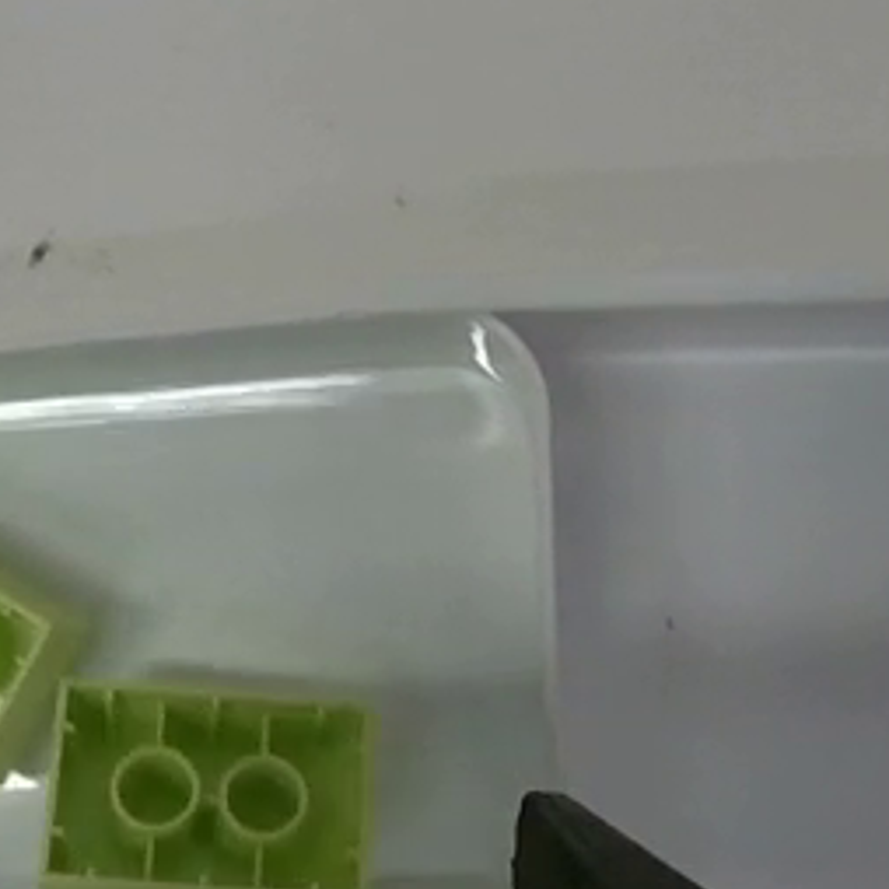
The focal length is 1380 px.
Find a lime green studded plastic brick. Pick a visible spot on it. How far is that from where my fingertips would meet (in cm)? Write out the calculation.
Where the fingertips would meet: at (190, 825), depth ≈ 14.9 cm
Lime green studded plastic brick: at (194, 799), depth ≈ 20.6 cm
Forward = object depth - fingertip depth = 20.6 - 14.9 = 5.7 cm
Right of the fingertips ≈ -0.2 cm
Down from the fingertips ≈ 0.4 cm
Distance = sqrt(forward^2 + right^2 + down^2) = sqrt(5.7^2 + (-0.2)^2 + 0.4^2) = 5.7 cm
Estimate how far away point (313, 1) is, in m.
0.226
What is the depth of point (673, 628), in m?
0.214
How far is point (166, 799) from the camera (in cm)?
21.1
